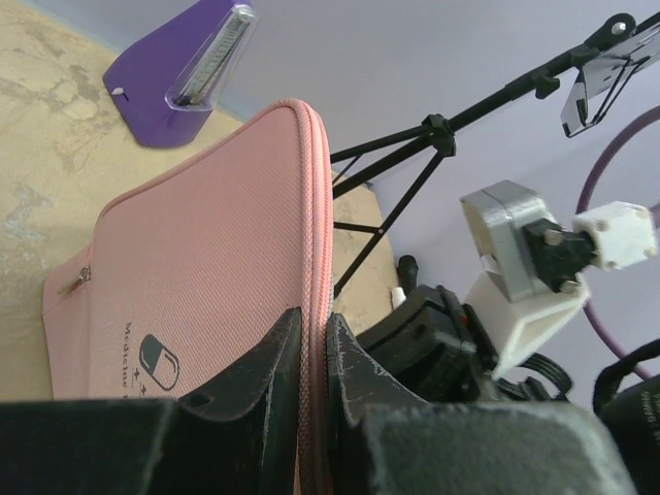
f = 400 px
camera depth of the pill logo @ [157, 363] ... 18 centimetres
the medicine kit @ [206, 258] distance from viewpoint ... 18 centimetres
the surface at [575, 244] z-depth ... 14 centimetres
the surface at [541, 128] depth estimate ... 84 centimetres
measured distance the medicine kit @ [206, 258] to the pill logo @ [157, 363] ... 5 centimetres
measured depth of the surface at [630, 28] ... 38 centimetres
depth at the surface at [215, 45] ... 45 centimetres
sensor-to-surface at [570, 418] distance ... 3 centimetres
